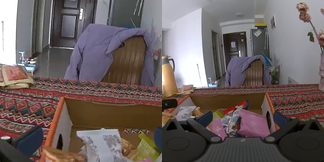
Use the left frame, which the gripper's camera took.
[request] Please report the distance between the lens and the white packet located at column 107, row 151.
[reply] From the lens, the white packet located at column 107, row 151 is about 0.20 m away.
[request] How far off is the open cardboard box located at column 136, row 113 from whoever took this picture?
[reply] From where the picture was taken, the open cardboard box located at column 136, row 113 is about 0.34 m away.
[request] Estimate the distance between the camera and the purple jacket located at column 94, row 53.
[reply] In this image, the depth of the purple jacket located at column 94, row 53 is roughly 1.12 m.
